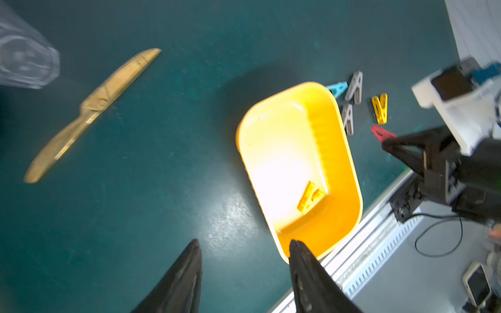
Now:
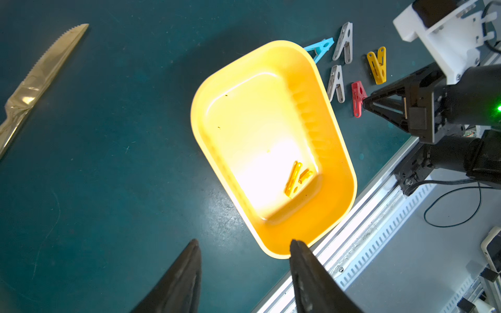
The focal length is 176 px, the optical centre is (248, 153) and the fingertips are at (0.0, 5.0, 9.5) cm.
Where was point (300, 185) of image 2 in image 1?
[311, 203]
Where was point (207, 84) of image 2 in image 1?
[252, 109]
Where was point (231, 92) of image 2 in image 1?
[263, 116]
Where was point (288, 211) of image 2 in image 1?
[299, 226]
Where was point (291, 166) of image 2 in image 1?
[304, 185]
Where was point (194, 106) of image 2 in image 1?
[242, 125]
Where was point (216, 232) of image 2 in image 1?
[235, 238]
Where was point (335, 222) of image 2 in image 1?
[339, 240]
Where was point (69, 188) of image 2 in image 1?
[116, 183]
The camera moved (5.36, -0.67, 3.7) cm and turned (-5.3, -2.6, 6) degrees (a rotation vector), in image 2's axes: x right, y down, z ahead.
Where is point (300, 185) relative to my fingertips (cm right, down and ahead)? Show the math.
Same point in image 1: (311, 203)
Lens distortion: small
Corrected for the turn = (311, 203) rotated by (5.3, 2.6, -6) degrees = (323, 179)
Parallax in x = 323 - 300 = 23 px
Pixels from centre = 323 - 248 = 75 px
Depth = (focal length * move right - pixels from centre * move ahead) / parallax = (176 * 5.36 - 75 * 3.7) / 23 = (943.36 - 277.5) / 23 = 665.86 / 23 = 29.0 cm
Right of the camera ~ 8.5 cm
Down from the camera ~ 5.0 cm
Offset = (right, down, depth) - fingertips = (8.5, 5.0, 29.0) - (0.0, 5.0, 9.5) = (8.5, 0.0, 19.5) cm
Between the fingers? no
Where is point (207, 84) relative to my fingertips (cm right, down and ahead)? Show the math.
Same point in image 1: (252, 109)
Lens distortion: small
Corrected for the turn = (252, 109) rotated by (5.3, 2.6, -6) degrees = (255, 91)
Parallax in x = 255 - 207 = 48 px
Pixels from centre = 255 - 248 = 7 px
Depth = (focal length * move right - pixels from centre * move ahead) / parallax = (176 * 5.36 - 7 * 3.7) / 48 = (943.36 - 25.9) / 48 = 917.46 / 48 = 19.1 cm
Right of the camera ~ -4.5 cm
Down from the camera ~ -7.1 cm
Offset = (right, down, depth) - fingertips = (-4.5, -7.1, 19.1) - (0.0, 5.0, 9.5) = (-4.5, -12.1, 9.6) cm
Between the fingers? no
